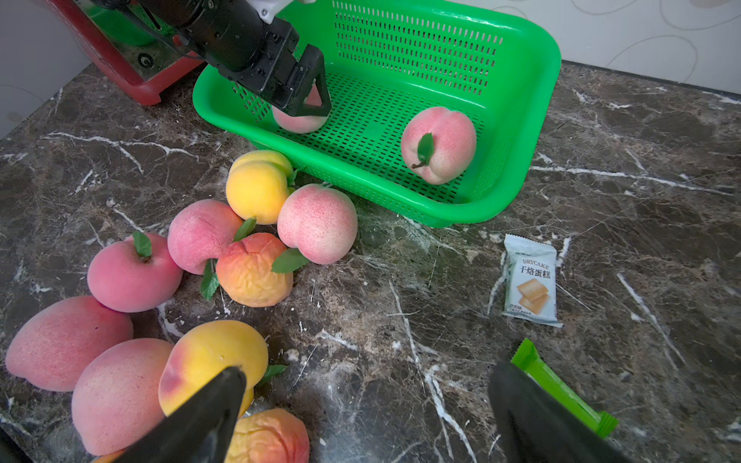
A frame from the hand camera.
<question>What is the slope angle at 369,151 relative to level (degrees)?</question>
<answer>Approximately 0 deg</answer>
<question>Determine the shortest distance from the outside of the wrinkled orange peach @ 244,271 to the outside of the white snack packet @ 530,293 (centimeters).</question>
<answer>Approximately 21.6 cm</answer>
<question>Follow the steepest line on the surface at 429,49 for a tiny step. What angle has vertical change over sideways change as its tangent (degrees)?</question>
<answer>Approximately 81 deg</answer>
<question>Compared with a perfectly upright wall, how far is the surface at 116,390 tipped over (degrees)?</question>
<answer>Approximately 65 deg</answer>
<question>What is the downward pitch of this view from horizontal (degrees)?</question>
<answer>Approximately 65 deg</answer>
